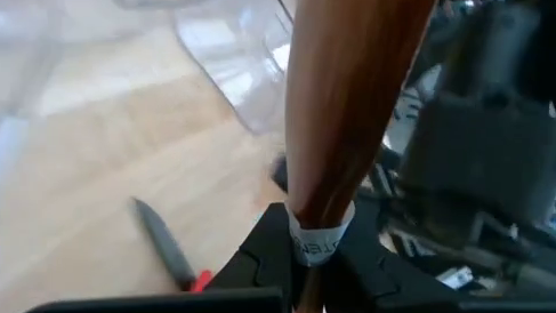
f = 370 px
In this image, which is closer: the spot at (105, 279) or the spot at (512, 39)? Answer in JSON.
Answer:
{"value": "spot at (512, 39)"}
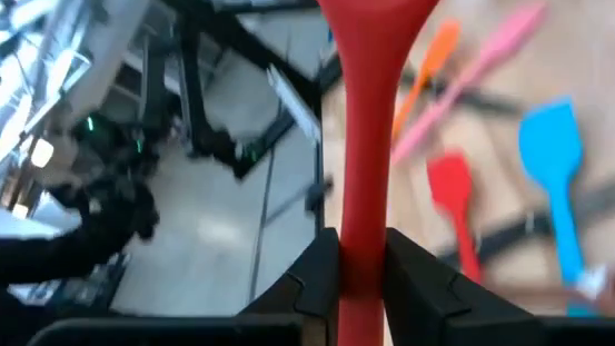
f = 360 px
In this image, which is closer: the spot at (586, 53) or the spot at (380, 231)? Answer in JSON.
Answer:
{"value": "spot at (380, 231)"}
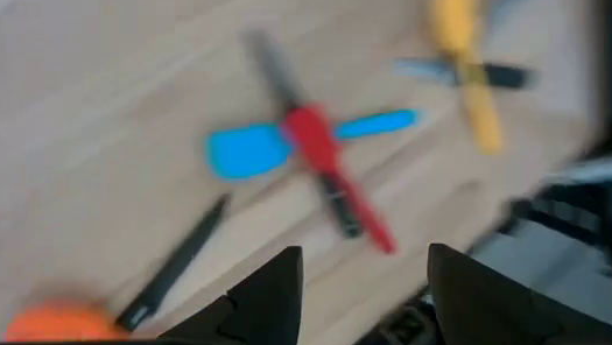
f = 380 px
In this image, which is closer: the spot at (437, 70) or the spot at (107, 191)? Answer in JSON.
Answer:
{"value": "spot at (107, 191)"}
